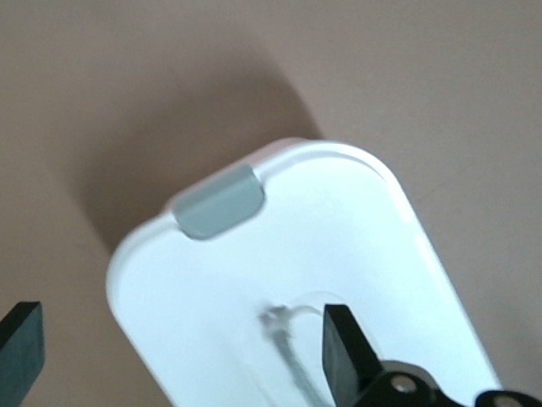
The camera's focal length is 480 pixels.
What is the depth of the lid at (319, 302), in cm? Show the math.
Physical size ≈ 23.8 cm
Endpoints: (160, 385), (430, 245)
Size in the image = √((430 - 160)² + (385 - 245)²) = 304 px
Distance from the camera = focal length · physical size / size in the image = 480 · 23.8 / 304 = 37.6 cm
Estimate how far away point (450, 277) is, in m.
0.517
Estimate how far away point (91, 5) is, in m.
0.452
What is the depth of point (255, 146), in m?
0.484
